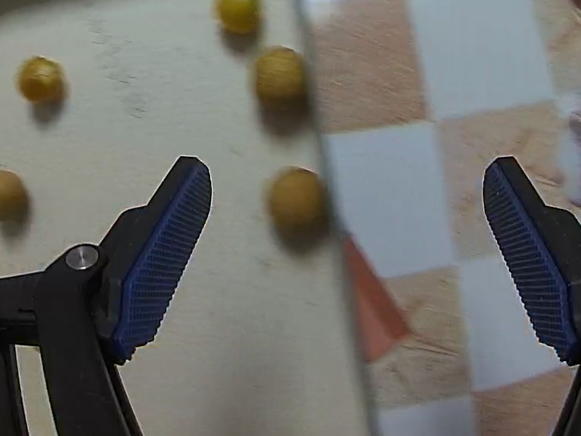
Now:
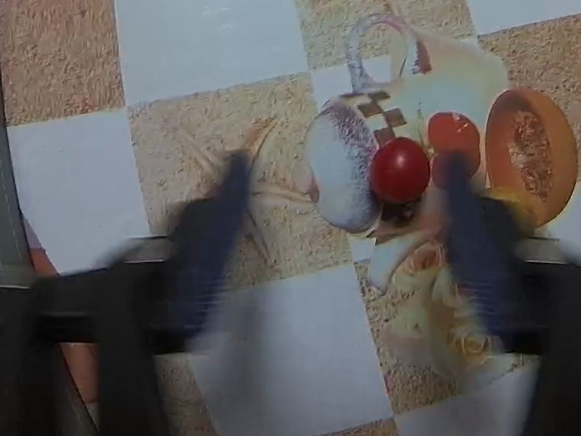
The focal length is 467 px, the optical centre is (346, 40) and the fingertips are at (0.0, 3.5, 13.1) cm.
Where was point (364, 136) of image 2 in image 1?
out of view
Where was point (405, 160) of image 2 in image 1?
out of view
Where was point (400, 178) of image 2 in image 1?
out of view
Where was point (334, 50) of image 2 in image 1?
[568, 82]
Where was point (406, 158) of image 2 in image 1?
out of view
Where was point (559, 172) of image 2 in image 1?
out of view
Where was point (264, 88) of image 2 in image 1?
[527, 108]
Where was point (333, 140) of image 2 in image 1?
[573, 144]
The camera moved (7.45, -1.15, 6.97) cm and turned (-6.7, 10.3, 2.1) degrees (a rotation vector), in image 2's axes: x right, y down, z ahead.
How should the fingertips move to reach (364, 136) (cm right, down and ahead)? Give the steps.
In image 1: out of view, so can't triangulate
Depth ≈ 15.4 cm
Right of the camera = (x - centre x) × depth / focal length = (364 - 346) × 15.4 / 467 = 0.6 cm
Down from the camera = (y - centre y) × depth / focal length = (136 - 40) × 15.4 / 467 = 3.2 cm
Offset = (right, down, depth) - fingertips = (0.6, 3.2, 15.4) - (0.0, 3.5, 13.1) = (0.6, -0.3, 2.3) cm
Between the fingers? no
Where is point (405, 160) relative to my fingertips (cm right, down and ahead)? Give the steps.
In image 1: out of view, so can't triangulate
Depth ≈ 13.8 cm
Right of the camera = (x - centre x) × depth / focal length = (405 - 346) × 13.8 / 467 = 1.7 cm
Down from the camera = (y - centre y) × depth / focal length = (160 - 40) × 13.8 / 467 = 3.5 cm
Offset = (right, down, depth) - fingertips = (1.7, 3.5, 13.8) - (0.0, 3.5, 13.1) = (1.7, 0.0, 0.7) cm
Between the fingers? maybe
